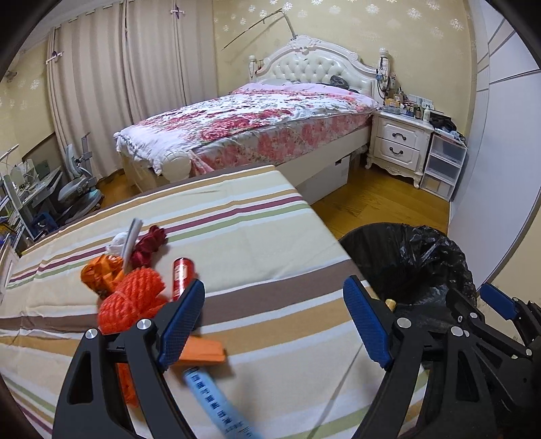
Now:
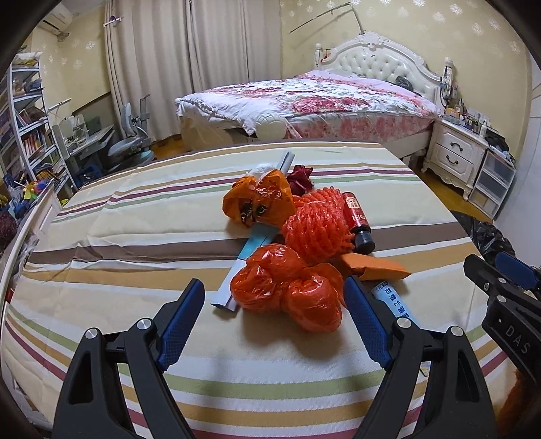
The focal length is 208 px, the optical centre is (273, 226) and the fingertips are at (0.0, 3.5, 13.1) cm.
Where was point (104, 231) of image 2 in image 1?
[34, 302]
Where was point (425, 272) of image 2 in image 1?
[263, 350]
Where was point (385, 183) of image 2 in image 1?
[249, 226]
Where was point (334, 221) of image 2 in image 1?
[123, 315]
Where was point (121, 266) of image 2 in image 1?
[44, 335]
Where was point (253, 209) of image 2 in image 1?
[102, 289]
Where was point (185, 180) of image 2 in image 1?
[83, 248]
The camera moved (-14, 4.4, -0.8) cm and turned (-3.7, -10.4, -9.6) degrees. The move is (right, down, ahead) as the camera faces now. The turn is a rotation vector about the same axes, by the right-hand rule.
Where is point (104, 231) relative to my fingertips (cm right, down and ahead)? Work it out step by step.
In image 1: (34, 302)
Lens distortion: too large to triangulate
Estimated depth ≈ 22.8 cm
Right of the camera ≈ -24.6 cm
Down from the camera ≈ 0.7 cm
From the fingertips = (right, down, depth) - fingertips = (-24.6, 0.7, 22.8) - (0.0, 3.5, 13.1) = (-24.6, -2.8, 9.7) cm
Would closing now pinch that exact spot? no
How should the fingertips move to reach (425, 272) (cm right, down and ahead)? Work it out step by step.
In image 1: (263, 350)
Lens distortion: too large to triangulate
Estimated depth ≈ 15.5 cm
Right of the camera ≈ 14.5 cm
Down from the camera ≈ 4.3 cm
From the fingertips = (right, down, depth) - fingertips = (14.5, 4.3, 15.5) - (0.0, 3.5, 13.1) = (14.5, 0.8, 2.4) cm
Would closing now pinch that exact spot? no
